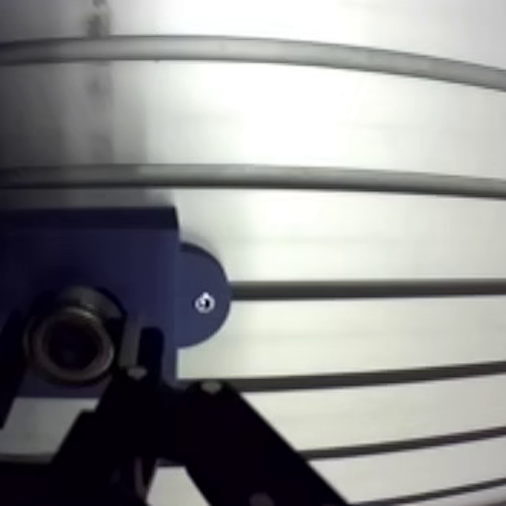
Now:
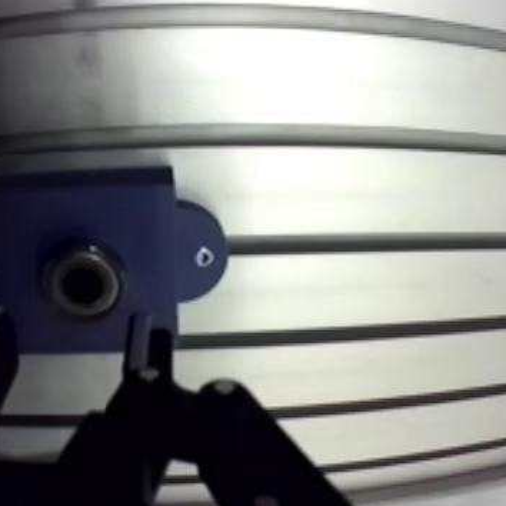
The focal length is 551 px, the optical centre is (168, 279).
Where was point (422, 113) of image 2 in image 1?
[437, 157]
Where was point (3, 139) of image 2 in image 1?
[1, 172]
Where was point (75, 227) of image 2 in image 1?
[71, 270]
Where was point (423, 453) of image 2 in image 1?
[420, 494]
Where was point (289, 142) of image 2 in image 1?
[300, 184]
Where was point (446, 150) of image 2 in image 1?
[459, 195]
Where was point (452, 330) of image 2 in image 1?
[455, 375]
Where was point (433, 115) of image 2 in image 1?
[448, 159]
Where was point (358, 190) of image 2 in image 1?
[368, 236]
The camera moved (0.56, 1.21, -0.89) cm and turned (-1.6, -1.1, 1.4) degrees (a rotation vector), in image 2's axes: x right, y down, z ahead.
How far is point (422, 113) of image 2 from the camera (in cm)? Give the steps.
Same point in image 1: (437, 157)
Lens distortion: too large to triangulate
Depth ≈ 21.4 cm
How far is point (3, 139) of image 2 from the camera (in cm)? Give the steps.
Same point in image 1: (1, 172)
Lens distortion: too large to triangulate
Depth ≈ 22.1 cm
